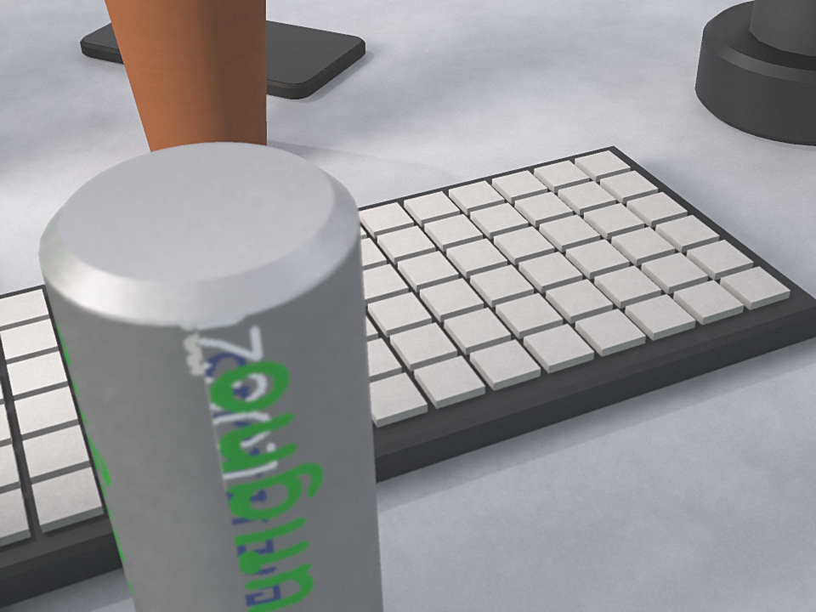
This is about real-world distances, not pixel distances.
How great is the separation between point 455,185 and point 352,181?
0.179ft

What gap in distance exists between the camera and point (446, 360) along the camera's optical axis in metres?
0.325

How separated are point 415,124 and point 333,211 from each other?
0.331 metres

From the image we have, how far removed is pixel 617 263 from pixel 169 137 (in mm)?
194

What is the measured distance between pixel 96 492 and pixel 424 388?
98 mm

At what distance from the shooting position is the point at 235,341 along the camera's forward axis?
6.28 inches

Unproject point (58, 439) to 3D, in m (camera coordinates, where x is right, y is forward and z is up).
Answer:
(-0.100, 0.301, -0.038)

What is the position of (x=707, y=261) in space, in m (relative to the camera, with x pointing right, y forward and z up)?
(0.104, 0.366, 0.015)

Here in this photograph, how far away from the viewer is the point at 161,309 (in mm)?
156

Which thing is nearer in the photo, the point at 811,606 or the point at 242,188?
the point at 242,188

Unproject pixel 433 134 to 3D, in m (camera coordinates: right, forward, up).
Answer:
(0.012, 0.486, 0.079)

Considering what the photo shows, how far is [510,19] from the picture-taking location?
59.9 cm

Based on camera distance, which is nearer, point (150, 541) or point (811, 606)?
point (150, 541)

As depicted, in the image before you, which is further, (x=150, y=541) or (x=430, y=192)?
(x=430, y=192)

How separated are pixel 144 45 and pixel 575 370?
0.214m

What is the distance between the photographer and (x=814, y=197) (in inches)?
17.02

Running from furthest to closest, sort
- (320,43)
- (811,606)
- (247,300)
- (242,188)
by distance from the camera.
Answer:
1. (320,43)
2. (811,606)
3. (242,188)
4. (247,300)

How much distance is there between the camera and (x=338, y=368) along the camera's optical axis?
177mm

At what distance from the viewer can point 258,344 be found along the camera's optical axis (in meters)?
0.161

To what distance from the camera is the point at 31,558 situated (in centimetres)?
27.0

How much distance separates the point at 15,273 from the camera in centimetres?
40.2

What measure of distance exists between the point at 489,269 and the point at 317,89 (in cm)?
19.8

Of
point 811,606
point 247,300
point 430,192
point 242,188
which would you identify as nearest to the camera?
point 247,300
